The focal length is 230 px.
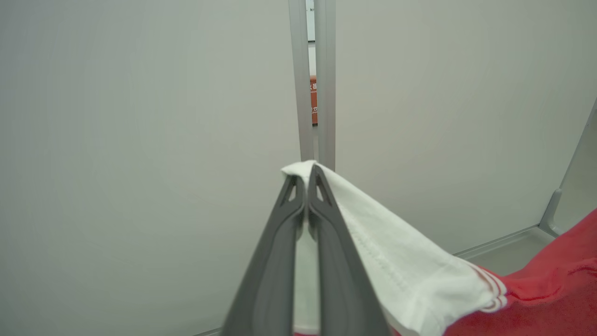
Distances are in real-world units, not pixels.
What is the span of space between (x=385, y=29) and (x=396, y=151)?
266 millimetres

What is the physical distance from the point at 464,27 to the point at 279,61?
0.408 metres

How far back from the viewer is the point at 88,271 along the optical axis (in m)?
0.481

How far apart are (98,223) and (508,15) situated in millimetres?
992

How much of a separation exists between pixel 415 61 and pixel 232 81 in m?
0.378

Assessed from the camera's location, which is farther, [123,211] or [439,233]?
[439,233]

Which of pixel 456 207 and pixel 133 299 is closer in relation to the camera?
pixel 133 299

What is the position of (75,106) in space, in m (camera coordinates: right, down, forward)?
(-0.375, -0.091, 0.368)

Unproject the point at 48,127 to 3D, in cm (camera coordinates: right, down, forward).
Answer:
(-42.7, -5.8, 36.8)

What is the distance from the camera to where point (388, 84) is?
0.480 m

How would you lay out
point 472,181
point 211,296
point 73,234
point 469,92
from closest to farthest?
point 73,234
point 469,92
point 211,296
point 472,181

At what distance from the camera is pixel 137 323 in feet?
1.844

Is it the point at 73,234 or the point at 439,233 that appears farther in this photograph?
the point at 439,233

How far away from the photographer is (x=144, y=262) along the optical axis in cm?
50.5

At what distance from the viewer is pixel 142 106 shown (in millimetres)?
392

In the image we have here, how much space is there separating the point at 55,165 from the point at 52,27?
23.3 centimetres

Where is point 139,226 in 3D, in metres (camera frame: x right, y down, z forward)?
(-0.333, 0.139, 0.471)

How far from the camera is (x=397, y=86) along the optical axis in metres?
0.485

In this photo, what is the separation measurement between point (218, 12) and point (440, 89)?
1.591 feet

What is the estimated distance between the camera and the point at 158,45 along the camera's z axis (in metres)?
0.366

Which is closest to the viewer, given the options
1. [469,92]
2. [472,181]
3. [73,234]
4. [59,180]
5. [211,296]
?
[59,180]

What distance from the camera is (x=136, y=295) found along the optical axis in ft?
1.747

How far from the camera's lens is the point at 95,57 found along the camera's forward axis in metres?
0.351
